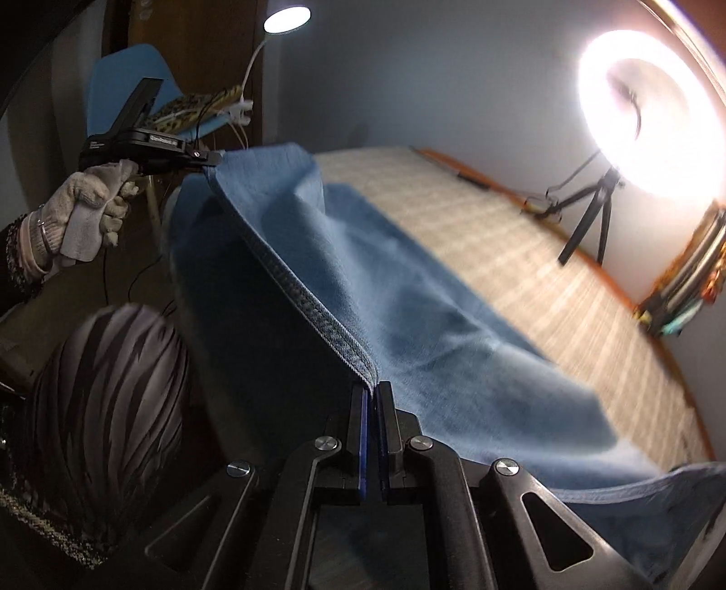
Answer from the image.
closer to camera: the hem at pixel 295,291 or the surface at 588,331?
The hem at pixel 295,291

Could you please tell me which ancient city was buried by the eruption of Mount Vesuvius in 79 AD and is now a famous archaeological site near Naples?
The city was Pompeii.

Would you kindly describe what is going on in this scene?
A person wearing light-coloured gloves is holding a black gripper device that grasps one part of a piece of blue denim, while a second black gripper in the foreground pinches its edge. The denim is stretched out beside and over a surface with a beige checked cover. Bright lamps light the room, which has a plain wall behind.

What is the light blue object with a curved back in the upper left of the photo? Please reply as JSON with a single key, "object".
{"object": "chair"}

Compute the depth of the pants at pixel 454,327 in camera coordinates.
About 23.0 cm

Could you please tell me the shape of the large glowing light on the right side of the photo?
A round ring

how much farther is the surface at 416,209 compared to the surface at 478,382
About 20.7 cm

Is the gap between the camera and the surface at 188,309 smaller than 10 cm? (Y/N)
N

